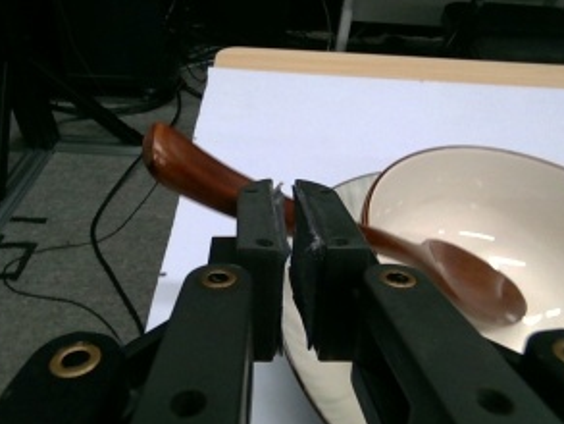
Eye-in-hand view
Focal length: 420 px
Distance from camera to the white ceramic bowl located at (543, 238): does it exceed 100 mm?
yes
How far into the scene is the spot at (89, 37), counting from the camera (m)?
1.300 m
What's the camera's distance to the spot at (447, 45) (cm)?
116.3 cm
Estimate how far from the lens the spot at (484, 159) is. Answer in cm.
18.6 cm
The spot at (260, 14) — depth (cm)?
153.0 cm
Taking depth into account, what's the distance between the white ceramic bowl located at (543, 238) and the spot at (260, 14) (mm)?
1541 mm
